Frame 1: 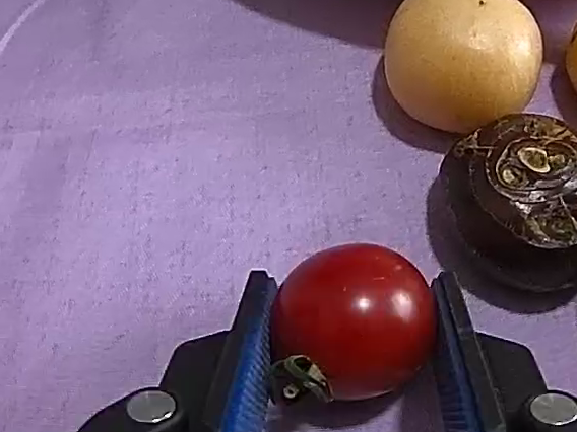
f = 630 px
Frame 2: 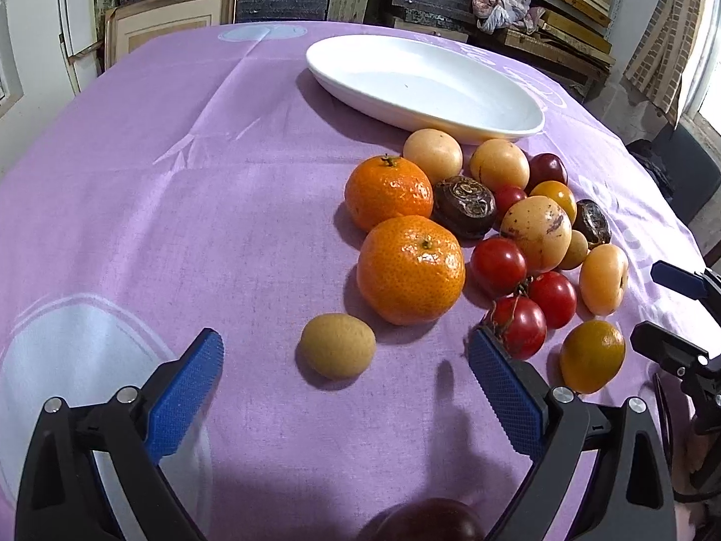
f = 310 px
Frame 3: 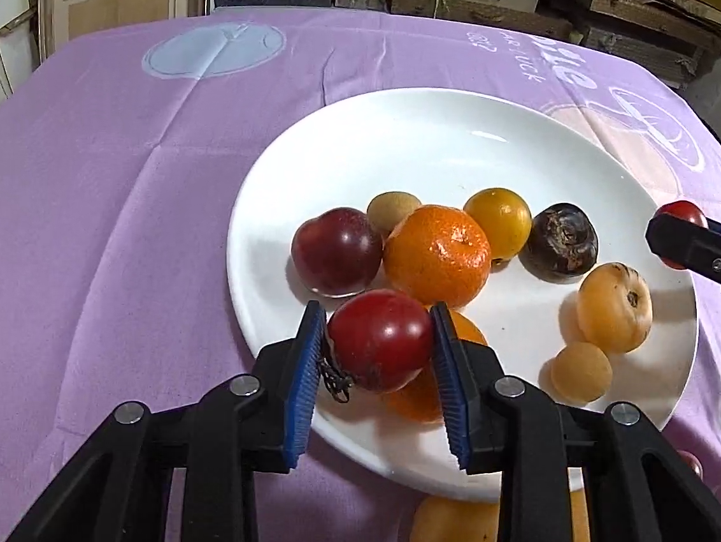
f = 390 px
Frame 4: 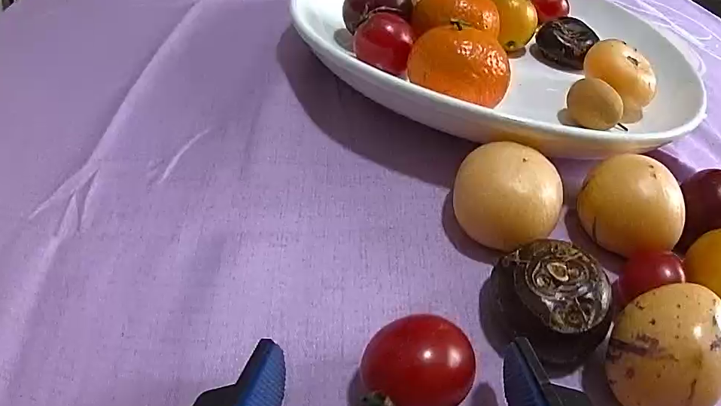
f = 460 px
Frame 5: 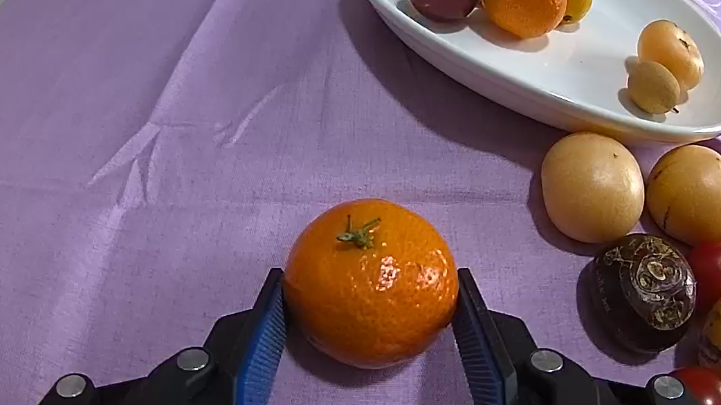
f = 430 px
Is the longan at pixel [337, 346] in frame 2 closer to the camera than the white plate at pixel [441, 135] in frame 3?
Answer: yep
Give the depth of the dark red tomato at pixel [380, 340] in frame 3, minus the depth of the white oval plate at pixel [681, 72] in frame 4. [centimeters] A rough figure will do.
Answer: -15 cm
